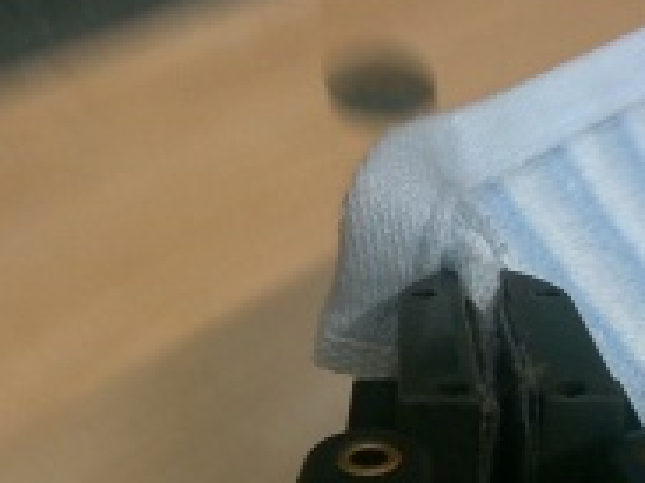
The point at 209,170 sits 31.1 cm from the camera.
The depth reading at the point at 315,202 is 30.4 cm.
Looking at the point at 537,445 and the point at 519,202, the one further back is the point at 519,202.
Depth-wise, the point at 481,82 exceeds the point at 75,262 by 6.5 cm.
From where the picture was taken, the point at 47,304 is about 27.3 cm away.
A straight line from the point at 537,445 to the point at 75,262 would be 23.5 cm long.
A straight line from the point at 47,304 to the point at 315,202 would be 10.3 cm long.
